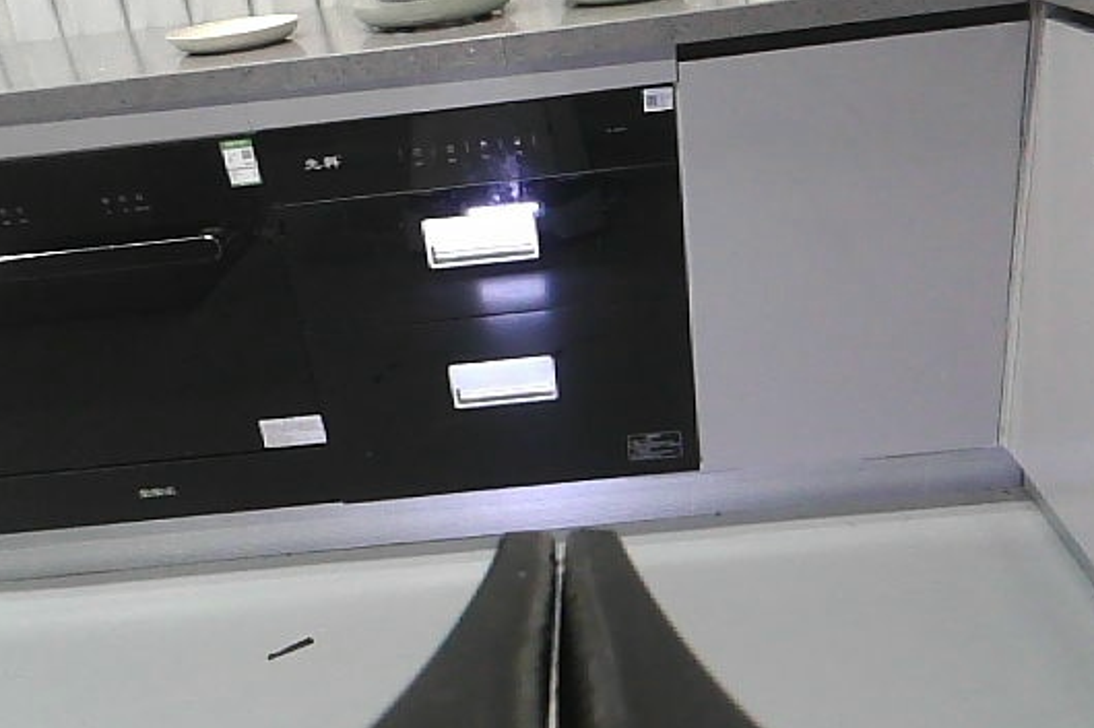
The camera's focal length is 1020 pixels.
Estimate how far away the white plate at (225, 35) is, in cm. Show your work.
True size: about 17.5 cm
Endpoints: (173, 43), (295, 25)
Size in pixels = sqrt((295 - 173)^2 + (43 - 25)^2) = 123 px
Depth = focal length * true size / size in pixels = 1020 * 17.5 / 123 = 145.1 cm
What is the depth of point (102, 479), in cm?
166.9
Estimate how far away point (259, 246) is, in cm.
148.9
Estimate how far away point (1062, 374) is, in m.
1.348
